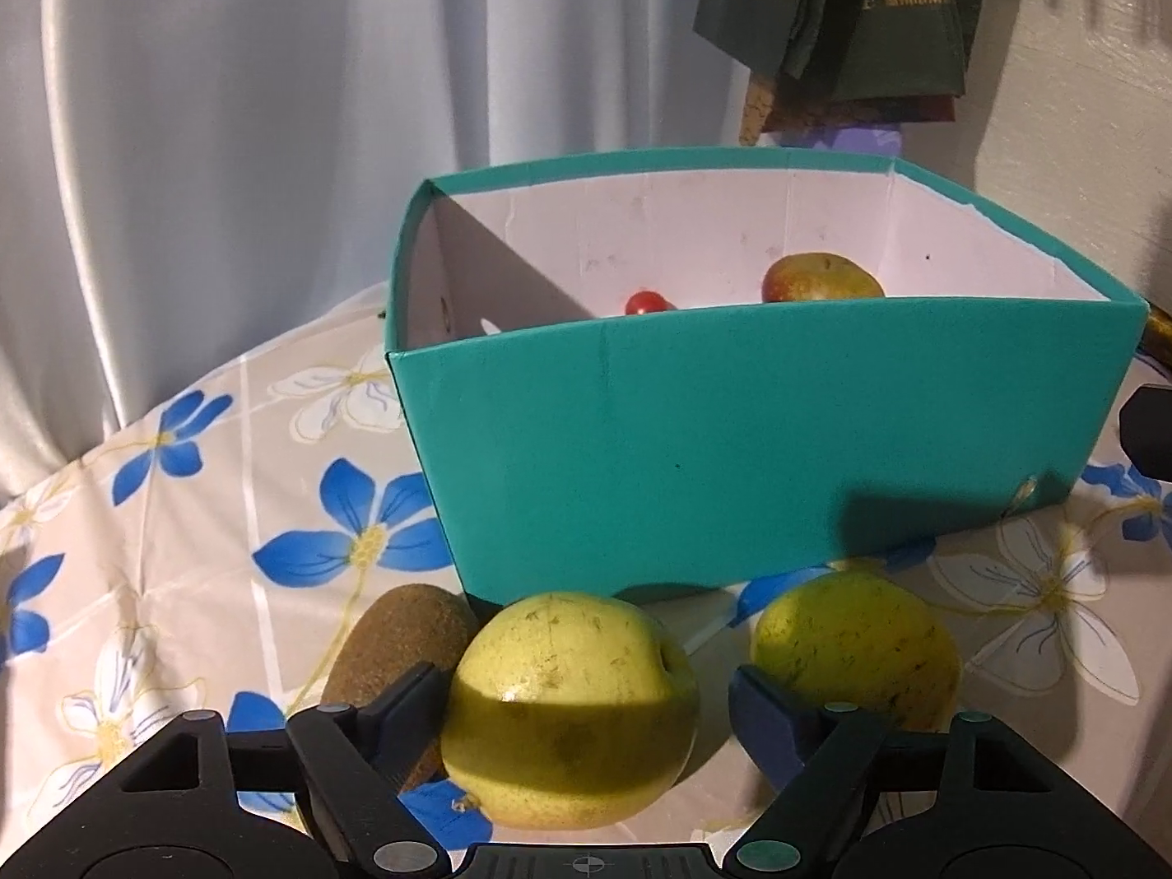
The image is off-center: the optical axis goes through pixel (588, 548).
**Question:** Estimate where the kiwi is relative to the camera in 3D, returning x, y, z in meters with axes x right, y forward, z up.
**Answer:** (-0.054, 0.169, -0.033)

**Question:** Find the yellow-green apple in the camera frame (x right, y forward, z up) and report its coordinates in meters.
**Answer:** (-0.002, 0.130, -0.040)

